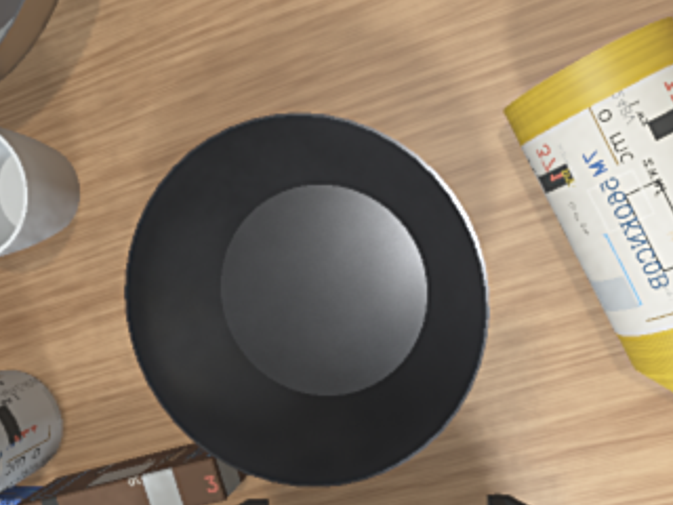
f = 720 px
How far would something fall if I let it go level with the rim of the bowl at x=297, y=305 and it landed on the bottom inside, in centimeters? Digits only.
3.6
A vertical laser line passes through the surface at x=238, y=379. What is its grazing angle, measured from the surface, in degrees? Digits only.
43
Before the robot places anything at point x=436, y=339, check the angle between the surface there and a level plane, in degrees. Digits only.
48
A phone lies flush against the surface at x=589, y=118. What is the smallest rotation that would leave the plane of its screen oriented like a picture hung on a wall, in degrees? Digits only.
71
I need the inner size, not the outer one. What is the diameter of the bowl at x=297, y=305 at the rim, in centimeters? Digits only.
14.6
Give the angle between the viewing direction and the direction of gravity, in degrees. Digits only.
15
